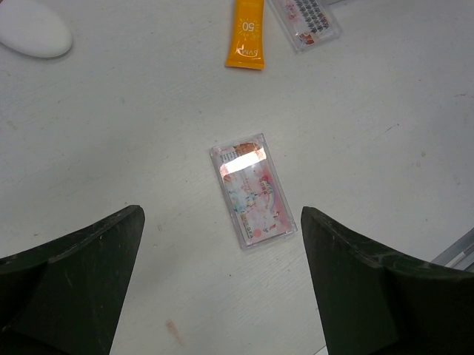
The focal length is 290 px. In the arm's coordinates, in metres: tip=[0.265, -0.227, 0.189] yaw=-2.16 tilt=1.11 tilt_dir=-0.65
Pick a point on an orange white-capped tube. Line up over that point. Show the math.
Orange white-capped tube: at (246, 55)
Going straight down, the gripper lands at: (207, 229)
Gap right in the picture ≈ 0.041 m
Gap up in the picture ≈ 0.204 m
Picture right, in the arm's axes = (cos(yaw), sin(yaw)) = (cos(-2.16), sin(-2.16)) = (-0.556, -0.831)
Picture up, in the arm's axes = (-sin(yaw), cos(yaw)) = (0.831, -0.556)
Move = gap right × picture right + gap up × picture up = 0.041 × (-0.556, -0.831) + 0.204 × (0.831, -0.556) = (0.147, -0.147) m
Target = tip + move = (0.265, -0.227) + (0.147, -0.147) = (0.412, -0.374) m
Length of the move = √(0.147² + (-0.147)²) = 0.208 m
Lined up before moving (within 0.02 m)? 0.208 ≥ 0.02, so no
